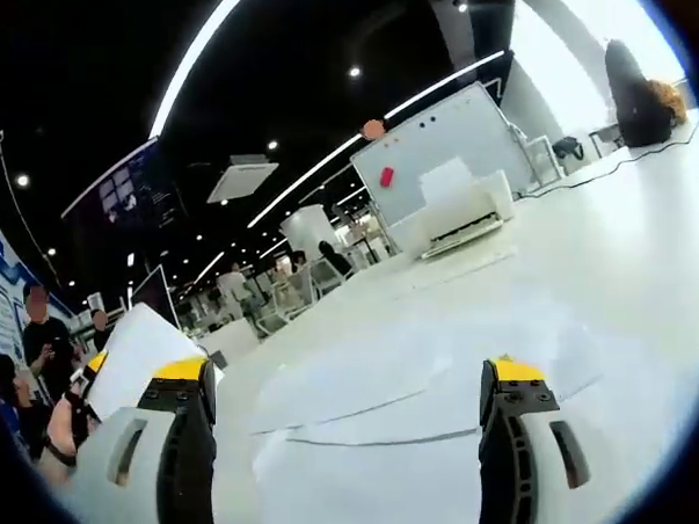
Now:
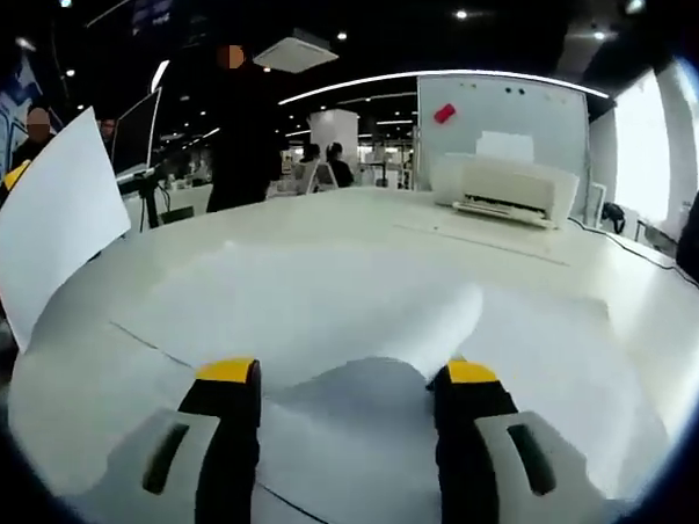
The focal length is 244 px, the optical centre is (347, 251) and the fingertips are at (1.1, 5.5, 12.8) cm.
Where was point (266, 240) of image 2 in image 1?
[308, 352]
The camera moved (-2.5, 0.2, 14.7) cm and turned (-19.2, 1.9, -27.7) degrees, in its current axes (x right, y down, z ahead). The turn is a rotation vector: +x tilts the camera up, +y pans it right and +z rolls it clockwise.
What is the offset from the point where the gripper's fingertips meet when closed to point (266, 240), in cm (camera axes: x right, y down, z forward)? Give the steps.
Same point in image 1: (308, 352)
Lens distortion: too large to triangulate
Depth ≈ 33.4 cm
Right of the camera ≈ -11.6 cm
Down from the camera ≈ -1.6 cm
From the fingertips = (right, down, depth) - fingertips = (-11.6, -1.6, 33.4) - (1.1, 5.5, 12.8) = (-12.7, -7.1, 20.6) cm
If I closed now, would that point be between the fingertips? no
